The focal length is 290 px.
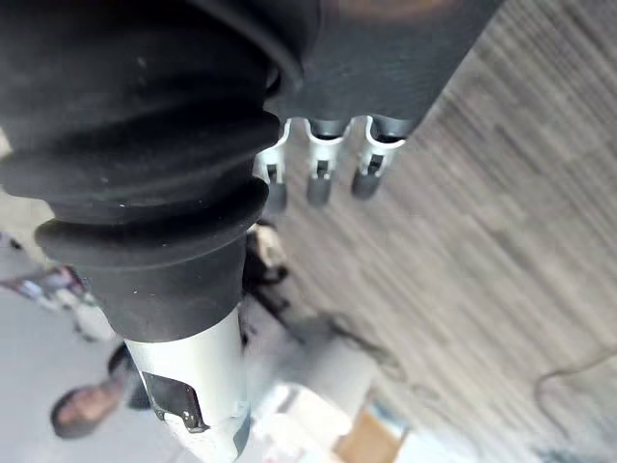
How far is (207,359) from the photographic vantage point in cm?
7.3

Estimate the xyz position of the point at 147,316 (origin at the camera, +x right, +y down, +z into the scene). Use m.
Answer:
(-0.036, 0.018, 0.066)

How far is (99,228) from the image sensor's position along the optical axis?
0.047m

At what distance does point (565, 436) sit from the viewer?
1132 millimetres

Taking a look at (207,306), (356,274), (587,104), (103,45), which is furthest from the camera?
(356,274)

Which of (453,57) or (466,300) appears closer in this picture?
(453,57)

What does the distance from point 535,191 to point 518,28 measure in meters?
0.331

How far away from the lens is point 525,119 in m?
0.563

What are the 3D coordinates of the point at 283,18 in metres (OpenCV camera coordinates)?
(-0.003, -0.042, 0.055)

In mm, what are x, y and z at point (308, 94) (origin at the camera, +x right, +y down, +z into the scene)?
(2, -35, 69)

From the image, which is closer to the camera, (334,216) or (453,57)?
(453,57)

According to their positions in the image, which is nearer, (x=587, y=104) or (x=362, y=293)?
(x=587, y=104)

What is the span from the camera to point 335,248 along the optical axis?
4.147 ft

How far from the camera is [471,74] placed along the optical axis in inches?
22.47

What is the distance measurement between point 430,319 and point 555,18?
3.314 ft

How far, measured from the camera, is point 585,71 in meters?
0.467

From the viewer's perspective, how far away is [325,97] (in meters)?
0.071

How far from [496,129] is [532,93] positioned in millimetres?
88

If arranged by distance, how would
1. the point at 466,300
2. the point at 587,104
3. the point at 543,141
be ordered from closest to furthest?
the point at 587,104 < the point at 543,141 < the point at 466,300

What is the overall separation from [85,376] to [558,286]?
1.664 m

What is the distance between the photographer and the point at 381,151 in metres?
0.127

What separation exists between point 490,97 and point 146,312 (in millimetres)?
724

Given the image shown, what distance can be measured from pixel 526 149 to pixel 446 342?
34.87 inches
